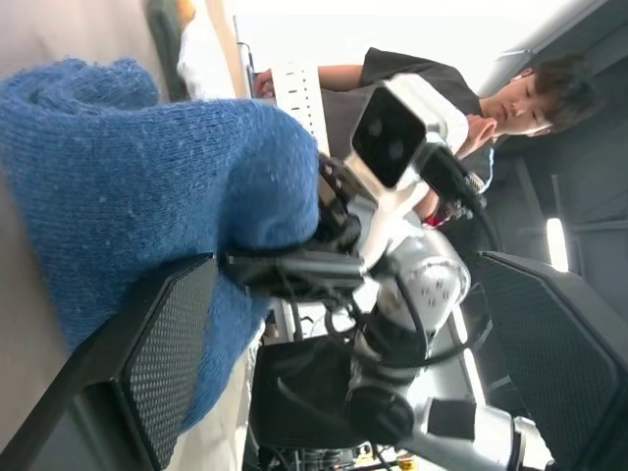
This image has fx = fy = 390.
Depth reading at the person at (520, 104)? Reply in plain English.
Roughly 95.8 cm.
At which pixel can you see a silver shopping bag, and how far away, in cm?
This image doesn't seem to have a silver shopping bag in it.
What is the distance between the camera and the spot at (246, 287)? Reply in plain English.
The depth is 14.3 cm.
